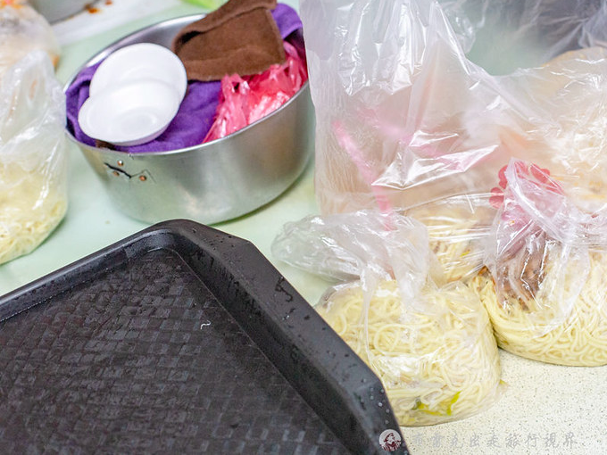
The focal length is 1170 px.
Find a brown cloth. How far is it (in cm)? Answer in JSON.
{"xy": [232, 38], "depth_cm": 114.4}
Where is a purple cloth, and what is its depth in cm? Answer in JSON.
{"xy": [191, 103], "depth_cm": 109.5}
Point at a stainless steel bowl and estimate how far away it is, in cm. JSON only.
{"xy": [210, 162], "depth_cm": 103.0}
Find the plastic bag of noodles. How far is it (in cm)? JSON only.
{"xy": [398, 312], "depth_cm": 91.7}
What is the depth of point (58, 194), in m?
1.082
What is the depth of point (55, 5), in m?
1.349
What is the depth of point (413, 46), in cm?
95.0
